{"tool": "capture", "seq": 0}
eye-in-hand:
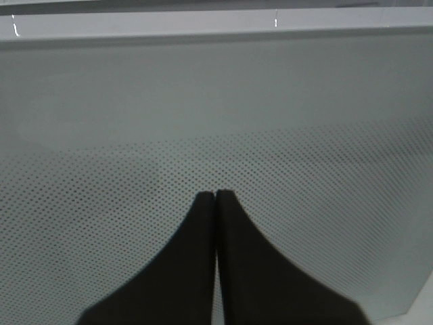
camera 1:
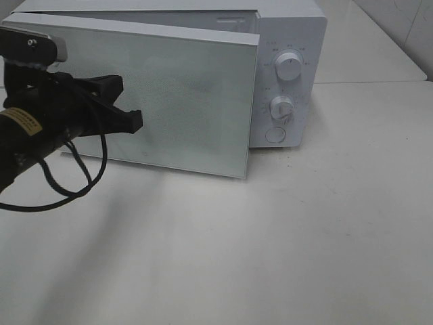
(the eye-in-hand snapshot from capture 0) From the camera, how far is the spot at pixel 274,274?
6.9 centimetres
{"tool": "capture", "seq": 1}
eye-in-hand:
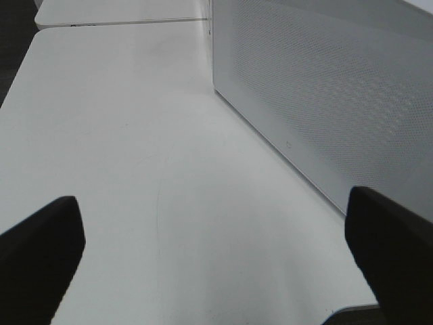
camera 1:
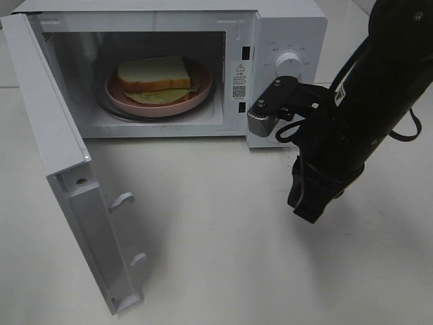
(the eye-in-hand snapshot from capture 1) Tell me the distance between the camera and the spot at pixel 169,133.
48.0 centimetres
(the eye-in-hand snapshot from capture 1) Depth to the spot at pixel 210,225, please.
38.1 centimetres
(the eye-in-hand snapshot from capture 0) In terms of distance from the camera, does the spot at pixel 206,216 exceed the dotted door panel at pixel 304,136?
no
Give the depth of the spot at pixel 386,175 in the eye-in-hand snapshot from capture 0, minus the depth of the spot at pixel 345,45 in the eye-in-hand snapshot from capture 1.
9.9 centimetres
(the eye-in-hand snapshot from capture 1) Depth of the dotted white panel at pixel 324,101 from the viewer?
33.3 centimetres
